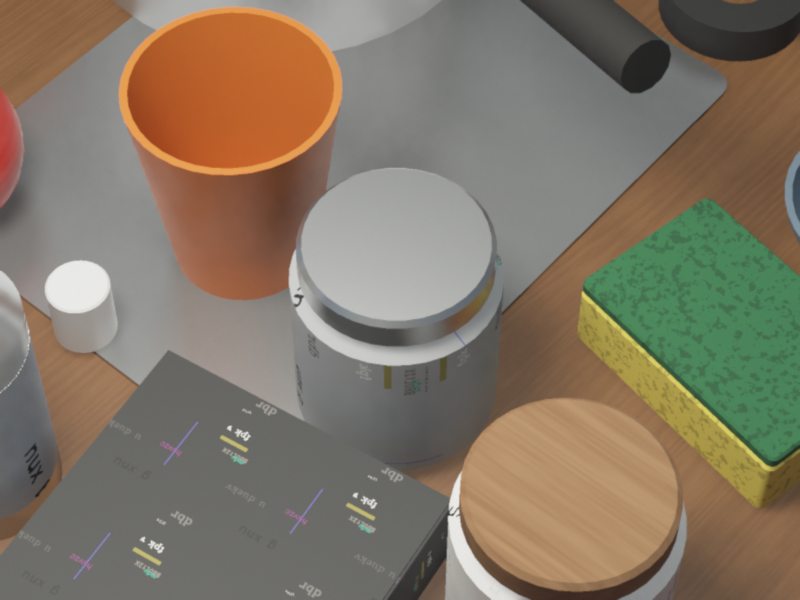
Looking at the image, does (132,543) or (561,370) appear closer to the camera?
(132,543)

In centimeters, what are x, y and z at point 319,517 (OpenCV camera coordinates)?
(-2.9, 7.7, 74.3)

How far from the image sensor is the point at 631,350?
31.54 inches

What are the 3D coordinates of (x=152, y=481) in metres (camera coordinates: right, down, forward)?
(-0.089, 0.065, 0.751)

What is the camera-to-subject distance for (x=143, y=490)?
2.457 feet

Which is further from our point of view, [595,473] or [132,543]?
[132,543]

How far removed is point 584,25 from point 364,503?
18.7cm

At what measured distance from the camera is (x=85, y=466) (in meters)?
0.755

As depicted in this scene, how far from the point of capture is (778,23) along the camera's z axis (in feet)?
2.981

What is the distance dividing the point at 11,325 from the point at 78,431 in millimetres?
112

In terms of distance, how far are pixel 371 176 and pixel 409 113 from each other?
0.150 metres

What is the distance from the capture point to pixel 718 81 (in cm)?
91.1

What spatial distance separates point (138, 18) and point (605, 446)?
0.348 m

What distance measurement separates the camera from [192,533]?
73.9 centimetres

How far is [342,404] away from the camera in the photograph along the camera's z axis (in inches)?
29.97

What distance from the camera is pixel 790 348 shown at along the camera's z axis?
787 mm

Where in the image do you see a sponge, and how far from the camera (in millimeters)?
(708,343), 788 millimeters

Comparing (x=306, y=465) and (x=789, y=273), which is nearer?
(x=306, y=465)
